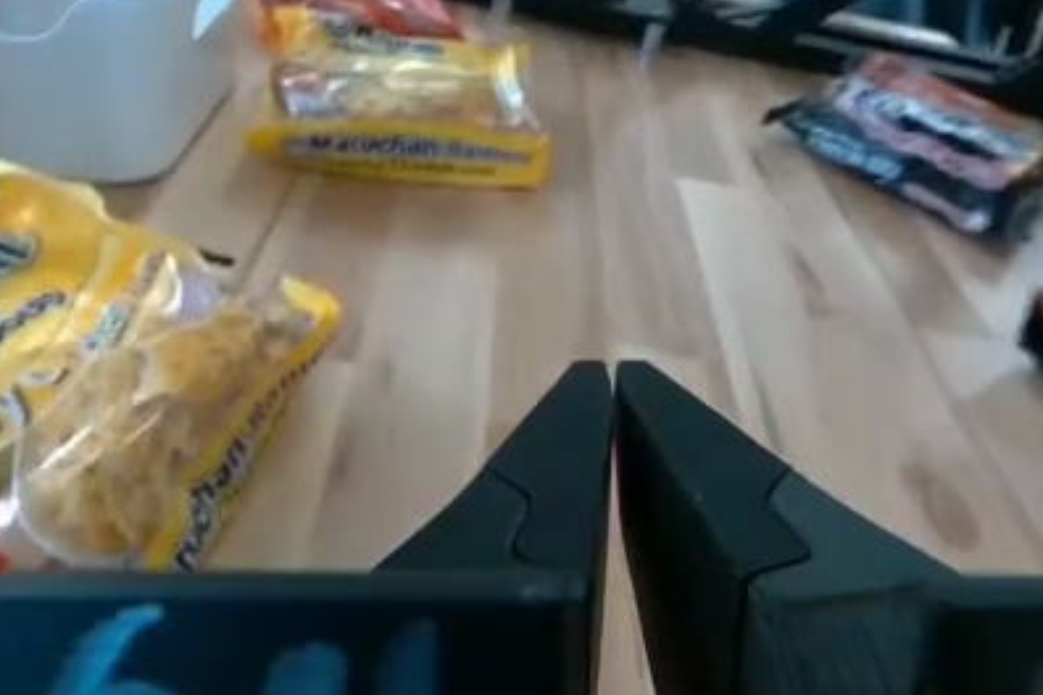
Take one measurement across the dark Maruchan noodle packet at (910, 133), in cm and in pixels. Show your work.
True size ≈ 13.1 cm
Endpoints: (824, 90), (1040, 198)
Apparent size = √((1040 − 824)² + (198 − 90)²) = 241 px
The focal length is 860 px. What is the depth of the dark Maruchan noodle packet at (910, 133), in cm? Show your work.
Depth = focal length × true size ÷ apparent size = 860 × 13.1 ÷ 241 = 46.7 cm
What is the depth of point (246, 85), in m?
0.423
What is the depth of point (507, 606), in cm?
3.5
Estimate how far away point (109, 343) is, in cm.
20.9
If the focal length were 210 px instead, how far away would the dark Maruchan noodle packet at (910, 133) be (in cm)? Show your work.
Depth = focal length × true size ÷ apparent size = 210 × 13.1 ÷ 241 = 11.4 cm
